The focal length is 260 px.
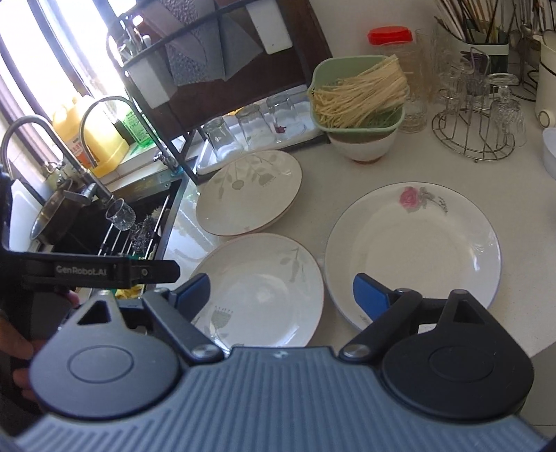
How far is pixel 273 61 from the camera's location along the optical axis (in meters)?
0.416

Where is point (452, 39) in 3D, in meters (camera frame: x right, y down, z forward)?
(0.341, -0.351, 0.334)

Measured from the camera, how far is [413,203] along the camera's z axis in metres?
0.299

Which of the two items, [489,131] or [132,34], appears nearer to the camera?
[132,34]

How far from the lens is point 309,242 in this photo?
0.340 meters

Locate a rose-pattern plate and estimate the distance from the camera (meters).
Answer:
(414,250), 0.272 meters

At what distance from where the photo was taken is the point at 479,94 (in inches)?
12.64

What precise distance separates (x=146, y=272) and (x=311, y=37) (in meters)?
0.461

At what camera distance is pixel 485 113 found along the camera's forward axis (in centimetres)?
36.9

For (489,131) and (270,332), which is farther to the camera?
(489,131)

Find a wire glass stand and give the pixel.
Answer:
[476,115]

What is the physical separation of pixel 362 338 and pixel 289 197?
1.037 feet

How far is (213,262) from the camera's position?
0.333 metres

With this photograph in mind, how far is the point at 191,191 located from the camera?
517 mm

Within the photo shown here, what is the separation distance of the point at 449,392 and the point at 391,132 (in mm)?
345

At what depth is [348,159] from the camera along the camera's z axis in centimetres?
41.7

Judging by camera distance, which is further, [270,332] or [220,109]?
[220,109]

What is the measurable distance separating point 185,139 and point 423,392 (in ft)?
1.903

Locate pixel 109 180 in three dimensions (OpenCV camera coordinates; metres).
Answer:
(-0.590, -0.118, 0.735)
